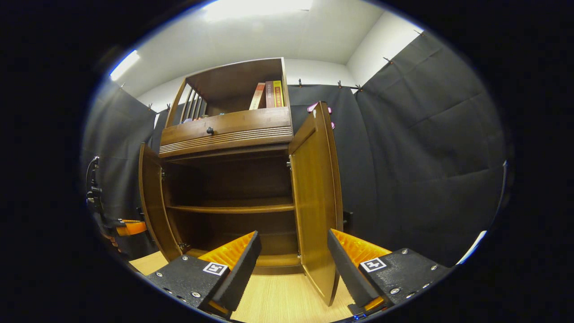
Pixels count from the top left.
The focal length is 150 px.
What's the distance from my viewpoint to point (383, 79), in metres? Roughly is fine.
approx. 0.81 m
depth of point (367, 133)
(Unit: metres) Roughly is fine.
approx. 1.15 m
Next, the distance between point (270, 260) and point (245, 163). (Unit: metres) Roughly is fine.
approx. 0.64 m
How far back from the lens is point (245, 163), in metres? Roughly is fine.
approx. 0.85 m
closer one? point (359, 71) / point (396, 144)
point (396, 144)
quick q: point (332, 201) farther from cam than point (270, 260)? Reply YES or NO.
NO
